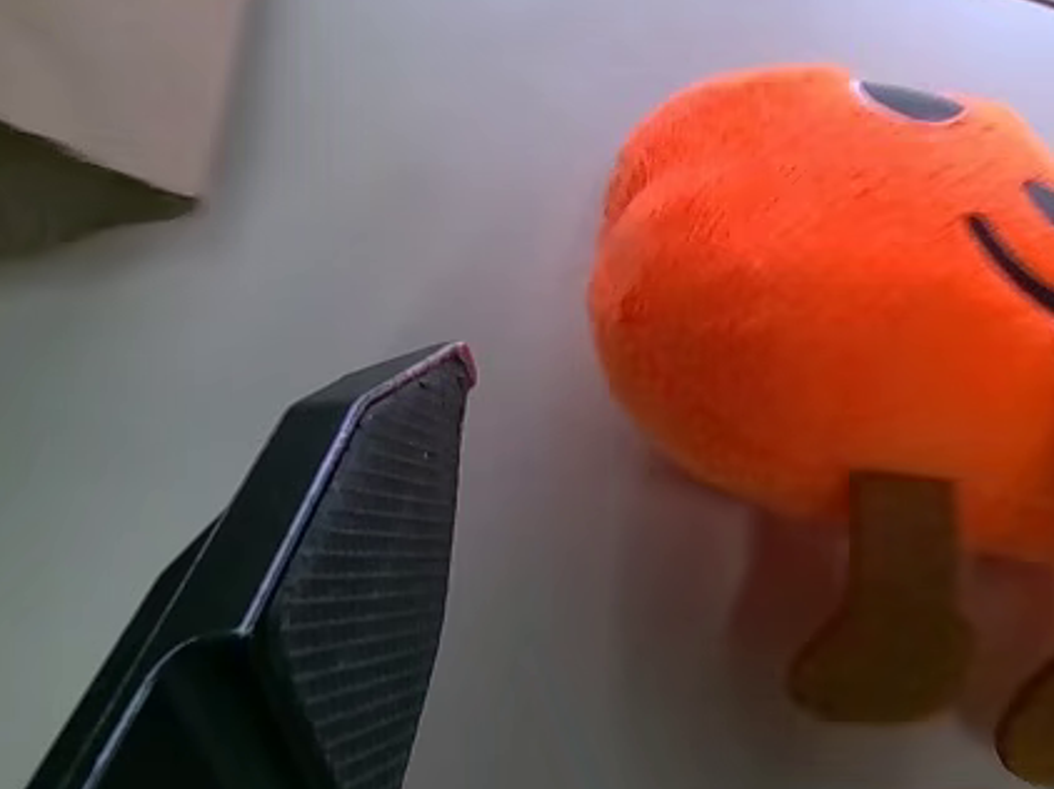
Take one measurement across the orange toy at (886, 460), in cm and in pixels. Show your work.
Physical span ≈ 7.6 cm
Opposite edges: (804, 707), (1004, 108)
Span in the image = √((1004 - 804)² + (707 - 108)²) = 632 px
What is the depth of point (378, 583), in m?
0.077
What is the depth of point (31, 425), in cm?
12.4
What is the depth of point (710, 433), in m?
0.115
